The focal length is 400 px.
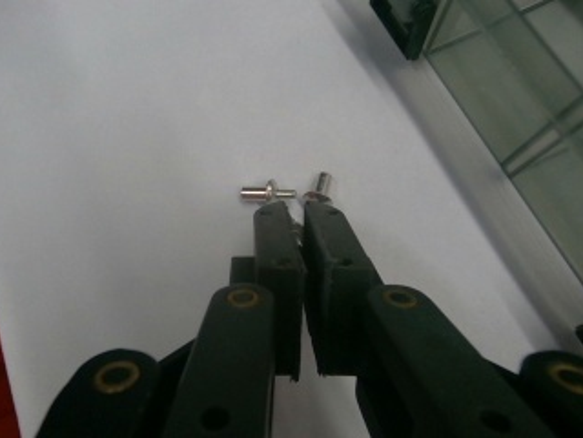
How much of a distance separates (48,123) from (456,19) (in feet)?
0.458

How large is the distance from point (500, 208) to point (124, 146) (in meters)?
0.123

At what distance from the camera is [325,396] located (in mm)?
112

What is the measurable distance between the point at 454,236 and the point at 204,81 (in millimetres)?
98

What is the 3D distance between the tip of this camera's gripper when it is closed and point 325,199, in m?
0.020

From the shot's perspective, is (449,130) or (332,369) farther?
(449,130)

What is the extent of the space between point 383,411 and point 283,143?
8.9 cm

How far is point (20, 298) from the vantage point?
0.121 metres

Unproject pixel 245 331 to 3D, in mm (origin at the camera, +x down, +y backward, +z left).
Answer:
(17, -61, 7)

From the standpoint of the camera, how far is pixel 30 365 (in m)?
0.115

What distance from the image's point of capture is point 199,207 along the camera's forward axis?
0.127m

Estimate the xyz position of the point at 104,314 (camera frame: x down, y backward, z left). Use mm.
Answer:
(30, -119, 58)

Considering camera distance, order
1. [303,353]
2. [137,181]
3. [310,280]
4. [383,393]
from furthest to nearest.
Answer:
[137,181]
[303,353]
[310,280]
[383,393]

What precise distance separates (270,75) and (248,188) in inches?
1.71

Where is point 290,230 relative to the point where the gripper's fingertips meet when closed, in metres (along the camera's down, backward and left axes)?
(-0.004, 0.020, 0.000)

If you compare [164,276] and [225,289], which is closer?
[225,289]

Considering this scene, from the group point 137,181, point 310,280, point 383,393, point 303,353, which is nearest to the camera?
point 383,393

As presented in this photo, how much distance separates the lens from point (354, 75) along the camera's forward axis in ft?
0.454

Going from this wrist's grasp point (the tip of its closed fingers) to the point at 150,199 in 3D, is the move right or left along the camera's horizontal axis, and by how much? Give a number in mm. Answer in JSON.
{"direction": "left", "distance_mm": 46}

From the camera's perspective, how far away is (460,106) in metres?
0.133

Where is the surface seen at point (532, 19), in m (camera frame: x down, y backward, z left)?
(-0.067, -0.140, -0.081)

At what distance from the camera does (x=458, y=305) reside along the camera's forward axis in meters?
0.117

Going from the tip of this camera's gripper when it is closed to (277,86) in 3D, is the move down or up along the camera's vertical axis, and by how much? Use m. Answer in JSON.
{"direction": "up", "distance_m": 0.053}

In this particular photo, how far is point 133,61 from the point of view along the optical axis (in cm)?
14.3

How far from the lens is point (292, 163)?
13.0 centimetres

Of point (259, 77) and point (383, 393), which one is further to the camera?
point (259, 77)

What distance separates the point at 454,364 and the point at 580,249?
0.249ft
